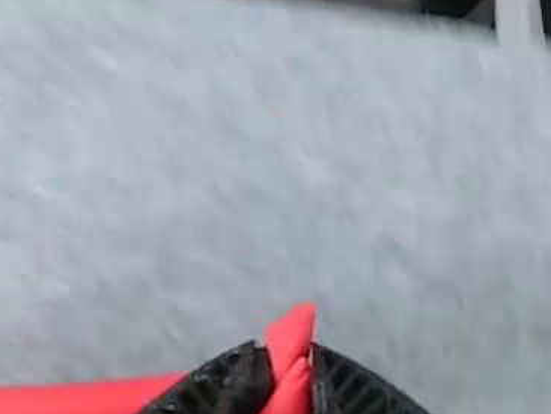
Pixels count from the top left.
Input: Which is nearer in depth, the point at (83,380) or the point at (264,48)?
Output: The point at (83,380)
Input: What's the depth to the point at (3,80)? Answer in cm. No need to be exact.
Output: About 36cm
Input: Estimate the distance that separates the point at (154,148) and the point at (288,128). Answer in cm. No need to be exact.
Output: About 7cm
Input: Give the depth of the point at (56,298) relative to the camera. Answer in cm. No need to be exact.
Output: About 32cm
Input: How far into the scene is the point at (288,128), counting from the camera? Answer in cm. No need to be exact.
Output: About 35cm
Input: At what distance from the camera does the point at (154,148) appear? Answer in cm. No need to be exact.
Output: About 35cm
